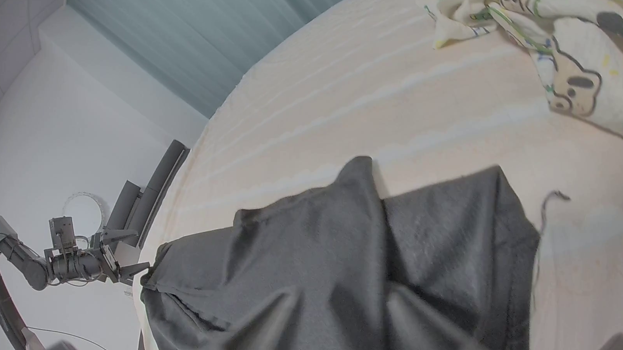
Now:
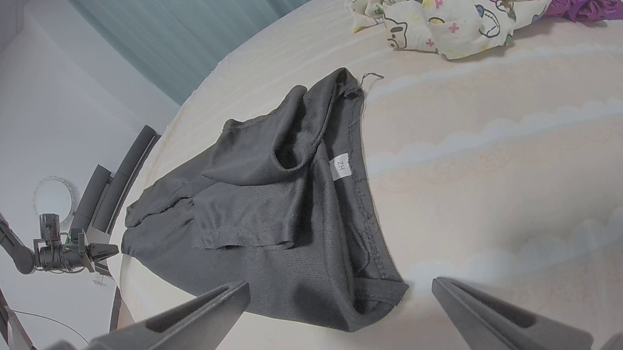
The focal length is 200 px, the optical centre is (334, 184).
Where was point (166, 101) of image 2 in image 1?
[195, 115]
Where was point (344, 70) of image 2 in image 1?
[497, 172]
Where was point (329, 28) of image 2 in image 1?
[386, 37]
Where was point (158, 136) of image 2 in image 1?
[186, 151]
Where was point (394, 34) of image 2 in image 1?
[573, 89]
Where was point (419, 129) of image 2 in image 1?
out of view
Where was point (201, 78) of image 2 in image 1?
[227, 91]
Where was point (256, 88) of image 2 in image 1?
[287, 131]
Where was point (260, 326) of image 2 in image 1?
out of view
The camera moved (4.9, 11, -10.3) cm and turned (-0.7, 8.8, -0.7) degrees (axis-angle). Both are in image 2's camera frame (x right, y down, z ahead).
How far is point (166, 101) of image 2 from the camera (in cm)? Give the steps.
Match in image 1: (195, 115)
Lens distortion: too large to triangulate
Depth by eye ≈ 178.6 cm
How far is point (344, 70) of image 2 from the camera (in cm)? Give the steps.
Match in image 1: (497, 172)
Lens distortion: too large to triangulate
Depth by eye ≈ 18.5 cm
